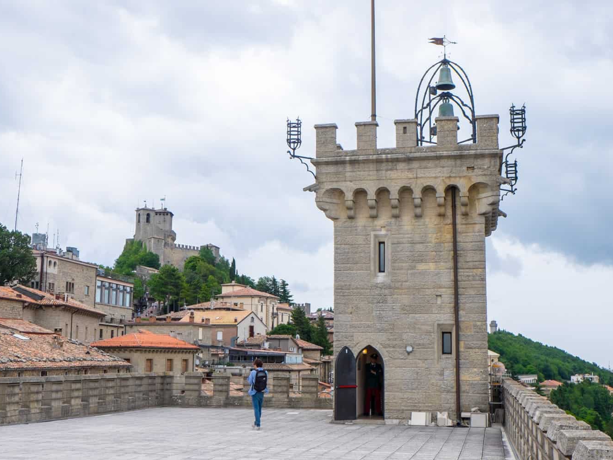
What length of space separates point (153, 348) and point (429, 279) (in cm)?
2985

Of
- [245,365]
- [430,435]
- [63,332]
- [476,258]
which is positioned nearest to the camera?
[430,435]

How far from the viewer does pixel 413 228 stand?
59.3ft

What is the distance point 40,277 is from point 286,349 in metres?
27.3

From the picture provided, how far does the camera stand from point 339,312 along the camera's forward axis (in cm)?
1816

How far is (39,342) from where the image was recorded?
124 ft

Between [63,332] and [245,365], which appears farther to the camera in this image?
[245,365]

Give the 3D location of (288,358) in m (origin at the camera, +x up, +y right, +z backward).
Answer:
(-11.98, -1.67, -66.91)

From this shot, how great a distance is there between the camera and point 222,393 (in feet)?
69.8

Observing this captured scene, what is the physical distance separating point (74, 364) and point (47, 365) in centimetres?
326

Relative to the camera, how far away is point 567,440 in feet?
17.2

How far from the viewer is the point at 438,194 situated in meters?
17.7

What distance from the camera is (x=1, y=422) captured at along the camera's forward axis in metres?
14.5

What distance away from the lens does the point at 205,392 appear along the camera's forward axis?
23.2 meters

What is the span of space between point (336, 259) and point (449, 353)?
3.66 m

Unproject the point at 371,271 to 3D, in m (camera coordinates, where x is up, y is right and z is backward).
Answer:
(-1.04, 1.64, -18.09)

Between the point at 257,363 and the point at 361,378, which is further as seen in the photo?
the point at 361,378

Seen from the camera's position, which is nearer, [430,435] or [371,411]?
[430,435]

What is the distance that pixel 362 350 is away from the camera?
706 inches

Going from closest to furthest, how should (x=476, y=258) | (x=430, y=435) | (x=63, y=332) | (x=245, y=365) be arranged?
(x=430, y=435), (x=476, y=258), (x=63, y=332), (x=245, y=365)

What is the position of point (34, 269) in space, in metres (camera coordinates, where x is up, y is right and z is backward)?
(-4.05, -27.70, -73.43)

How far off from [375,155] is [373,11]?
5.46 meters

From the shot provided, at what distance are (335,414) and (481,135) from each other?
7731mm
